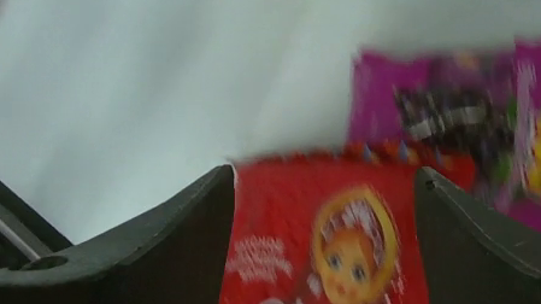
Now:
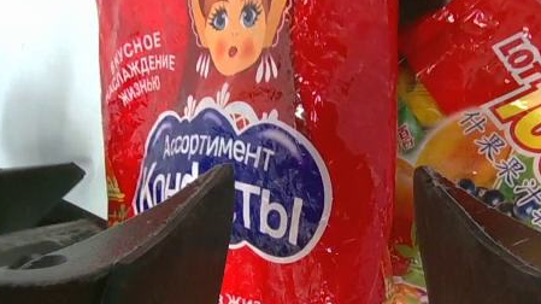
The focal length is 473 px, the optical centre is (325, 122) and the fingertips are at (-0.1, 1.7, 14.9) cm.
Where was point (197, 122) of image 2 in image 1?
out of view
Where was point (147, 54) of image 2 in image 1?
[269, 253]
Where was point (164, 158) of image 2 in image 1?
out of view
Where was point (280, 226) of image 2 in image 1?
out of view
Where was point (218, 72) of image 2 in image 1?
[326, 297]
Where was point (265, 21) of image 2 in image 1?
[369, 285]
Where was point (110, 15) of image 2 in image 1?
[245, 209]
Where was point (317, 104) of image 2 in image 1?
out of view
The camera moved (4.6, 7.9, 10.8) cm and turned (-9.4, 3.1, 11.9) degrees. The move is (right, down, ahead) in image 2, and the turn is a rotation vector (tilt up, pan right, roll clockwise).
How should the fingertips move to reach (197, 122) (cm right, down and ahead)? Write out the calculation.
In image 1: out of view, so can't triangulate
Depth by eye ≈ 20.4 cm
Right of the camera = (x − centre x) × depth ÷ focal length = (197 − 325) × 20.4 ÷ 473 = -5.5 cm
Down from the camera = (y − centre y) × depth ÷ focal length = (122 − 122) × 20.4 ÷ 473 = 0.0 cm
Offset = (right, down, depth) − fingertips = (-5.5, 0.0, 20.4) − (-0.1, 1.7, 14.9) = (-5.4, -1.7, 5.5) cm
Between the fingers? no
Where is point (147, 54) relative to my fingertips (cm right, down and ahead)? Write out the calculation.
In image 1: (269, 253)
Lens distortion: small
With the camera's turn undone = (269, 253) rotated by (9.4, -3.1, -11.9) degrees = (265, 184)
Disparity in y = 184 − 54 = 130 px
Pixels from centre = 184 − 122 = 62 px
Depth = (focal length × move down − pixels from centre × move ahead) ÷ disparity = (473 × 7.9 − 62 × 10.8) ÷ 130 = (3736.7 − 669.6) ÷ 130 = 3067.1 ÷ 130 = 23.6 cm
Right of the camera = (x − centre x) × depth ÷ focal length = (147 − 325) × 23.6 ÷ 473 = -8.9 cm
Down from the camera = (y − centre y) × depth ÷ focal length = (54 − 122) × 23.6 ÷ 473 = -3.4 cm
Offset = (right, down, depth) − fingertips = (-8.9, -3.4, 23.6) − (-0.1, 1.7, 14.9) = (-8.8, -5.1, 8.7) cm
Between the fingers? no
